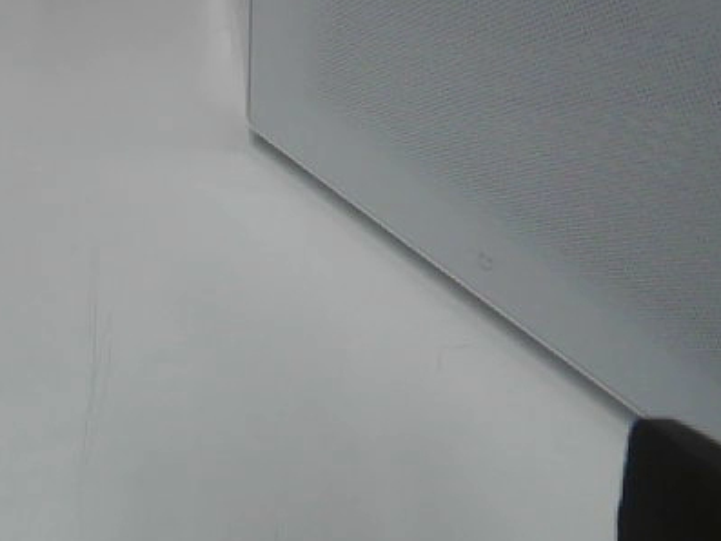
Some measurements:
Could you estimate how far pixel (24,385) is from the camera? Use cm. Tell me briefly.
The distance from the camera to pixel (24,385) is 40.5 centimetres.
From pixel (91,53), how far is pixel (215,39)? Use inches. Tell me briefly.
The Euclidean distance from pixel (91,53) to pixel (215,39) measures 3.2 inches.
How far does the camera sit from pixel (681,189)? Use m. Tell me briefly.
The range from the camera to pixel (681,189) is 0.337 metres.
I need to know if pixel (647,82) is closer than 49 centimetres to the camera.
yep
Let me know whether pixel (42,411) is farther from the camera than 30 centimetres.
yep
